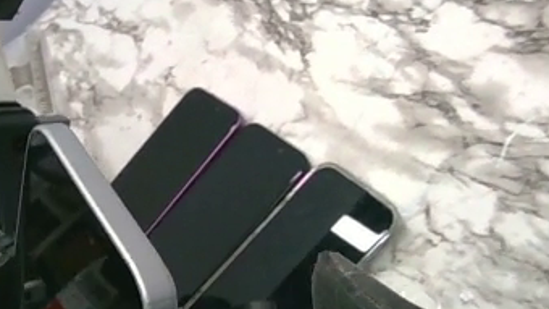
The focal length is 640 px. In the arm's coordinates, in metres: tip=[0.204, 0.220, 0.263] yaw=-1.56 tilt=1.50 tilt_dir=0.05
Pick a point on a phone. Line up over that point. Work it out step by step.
Phone: pixel (202, 123)
Spot straight below the gripper: (162, 269)
Error right in the image: about -0.106 m, after correcting for the viewing angle (in raw pixels, the point is right of the landing spot)
Error up in the image: about 0.265 m
Image right, in the arm's axes = (cos(yaw), sin(yaw)) = (cos(-1.56), sin(-1.56)) = (0.011, -1.000)
Image up, in the arm's axes = (-sin(yaw), cos(yaw)) = (1.000, 0.011)
Move = error right * image right + error up * image up = -0.106 * (0.011, -1.000) + 0.265 * (1.000, 0.011) = (0.264, 0.109) m
New position = tip + move = (0.204, 0.220) + (0.264, 0.109) = (0.468, 0.329) m
Distance to move = sqrt(0.264^2 + 0.109^2) = 0.286 m
Lined up already (within 0.02 m)? 0.286 >= 0.02, so no
